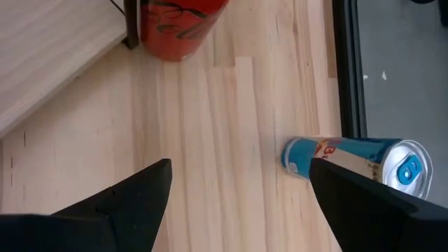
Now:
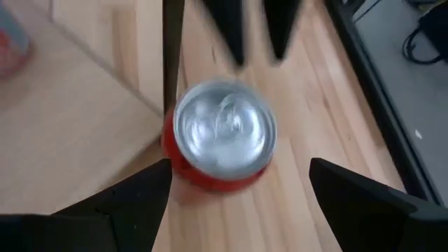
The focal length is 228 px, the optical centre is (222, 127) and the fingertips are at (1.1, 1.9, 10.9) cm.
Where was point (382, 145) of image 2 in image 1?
[334, 76]
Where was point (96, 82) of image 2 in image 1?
out of view
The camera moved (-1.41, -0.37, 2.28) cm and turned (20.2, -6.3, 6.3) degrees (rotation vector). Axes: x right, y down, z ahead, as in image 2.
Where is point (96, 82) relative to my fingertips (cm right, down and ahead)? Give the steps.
Match in image 1: out of view, so can't triangulate
Depth ~ 19.8 cm
Right of the camera = (x - centre x) * depth / focal length = (96 - 222) * 19.8 / 228 = -10.9 cm
Down from the camera = (y - centre y) * depth / focal length = (82 - 127) * 19.8 / 228 = -3.9 cm
From the fingertips = (right, down, depth) - fingertips = (-10.9, -3.9, 19.8) - (1.1, 1.9, 10.9) = (-12.0, -5.8, 8.9) cm
Between the fingers? no
